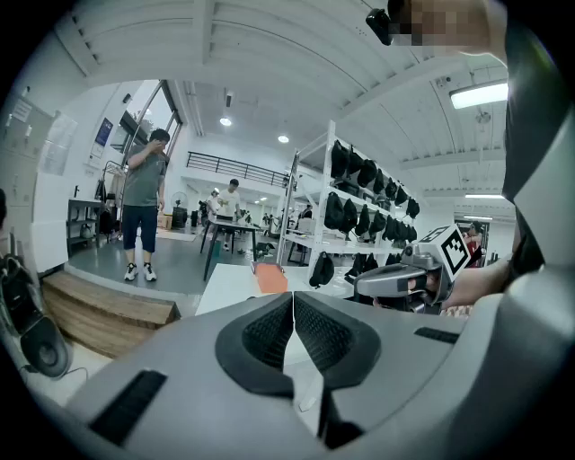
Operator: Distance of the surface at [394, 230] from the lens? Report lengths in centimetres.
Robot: 126.0 centimetres
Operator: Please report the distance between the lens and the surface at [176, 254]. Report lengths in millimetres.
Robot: 2011 millimetres
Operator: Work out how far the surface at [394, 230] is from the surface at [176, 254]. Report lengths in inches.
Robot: 129.8 inches
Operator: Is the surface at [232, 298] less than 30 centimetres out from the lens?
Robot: no
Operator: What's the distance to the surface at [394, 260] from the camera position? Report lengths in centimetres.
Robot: 137.9 centimetres
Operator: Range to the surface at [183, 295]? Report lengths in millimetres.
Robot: 1116 millimetres
